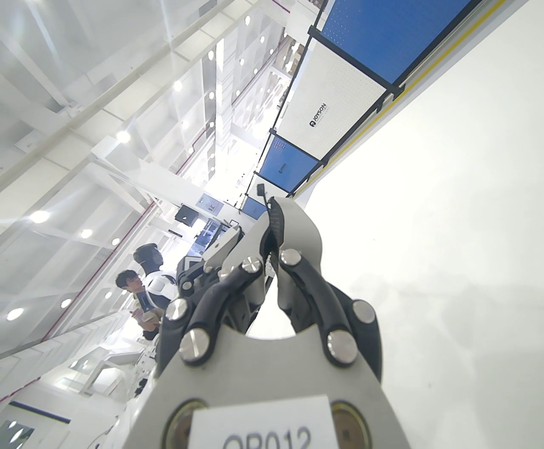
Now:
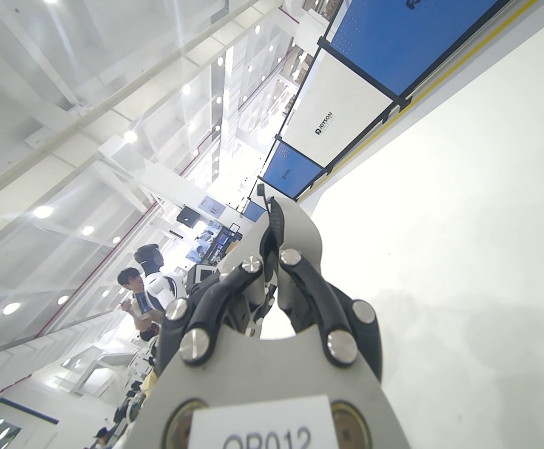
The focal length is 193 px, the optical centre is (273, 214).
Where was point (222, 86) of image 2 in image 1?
[214, 80]
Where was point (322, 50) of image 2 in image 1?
[313, 39]
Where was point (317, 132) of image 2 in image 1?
[311, 124]
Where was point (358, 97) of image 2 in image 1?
[351, 87]
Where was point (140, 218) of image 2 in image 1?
[139, 218]
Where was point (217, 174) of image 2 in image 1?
[214, 172]
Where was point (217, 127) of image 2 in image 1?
[211, 124]
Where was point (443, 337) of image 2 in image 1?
[421, 314]
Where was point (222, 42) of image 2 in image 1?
[211, 35]
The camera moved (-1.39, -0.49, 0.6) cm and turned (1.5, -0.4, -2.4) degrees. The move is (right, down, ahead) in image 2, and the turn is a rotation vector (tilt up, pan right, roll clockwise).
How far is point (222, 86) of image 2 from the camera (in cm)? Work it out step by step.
Match in image 1: (214, 80)
Lens distortion: small
Corrected for the turn = (214, 80) rotated by (-1.5, 0.4, 2.4) degrees = (222, 85)
Disparity in y = 85 - 86 = -1 px, too small to triangulate
Depth by eye ~ 682.1 cm
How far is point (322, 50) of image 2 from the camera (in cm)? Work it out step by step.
Match in image 1: (313, 39)
Lens distortion: small
Corrected for the turn = (313, 39) rotated by (-1.5, 0.4, 2.4) degrees = (321, 50)
Disparity in x = 321 - 322 = -1 px, too small to triangulate
Depth by eye ~ 189.4 cm
